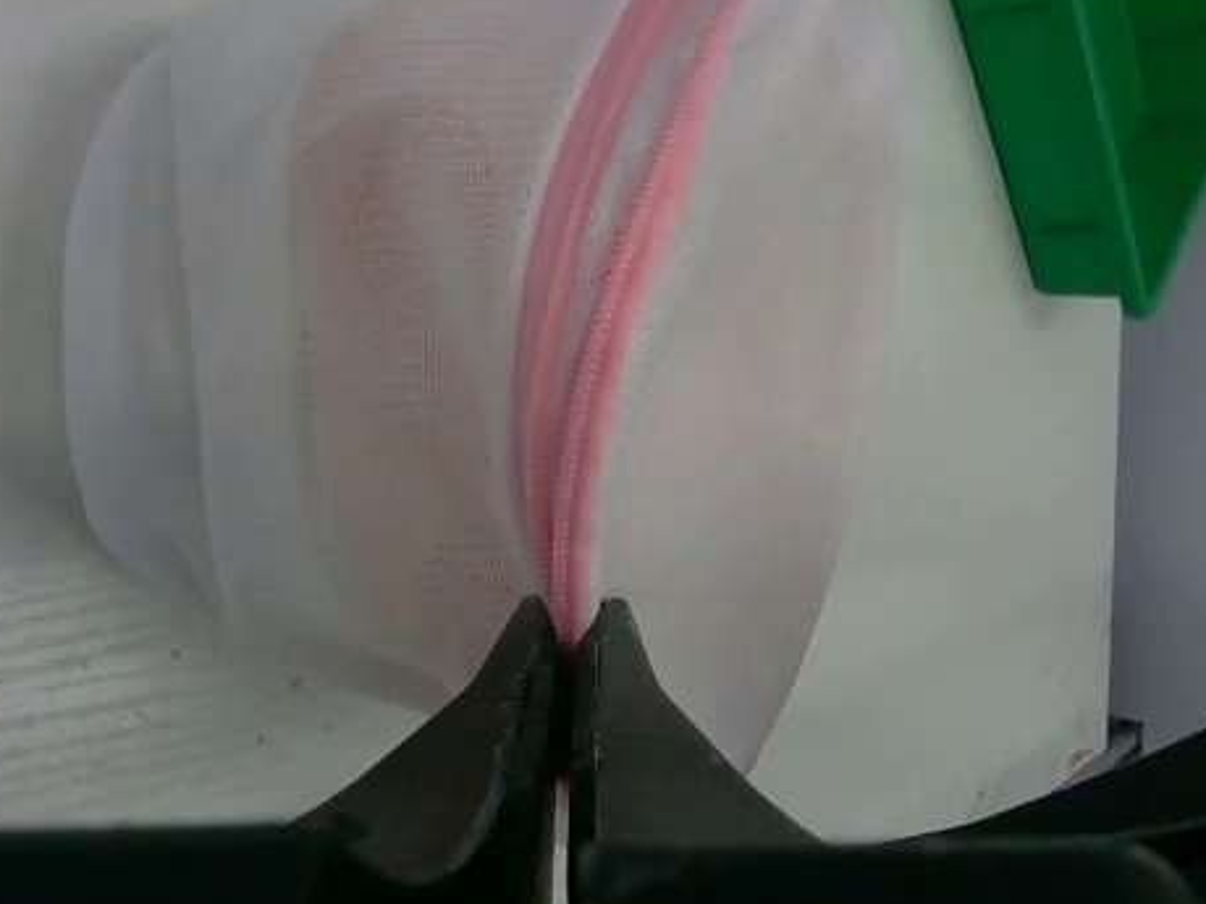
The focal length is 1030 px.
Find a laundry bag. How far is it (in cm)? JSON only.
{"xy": [483, 263], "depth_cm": 13.8}
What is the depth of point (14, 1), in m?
0.21
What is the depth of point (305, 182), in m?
0.16
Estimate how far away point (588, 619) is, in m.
0.13
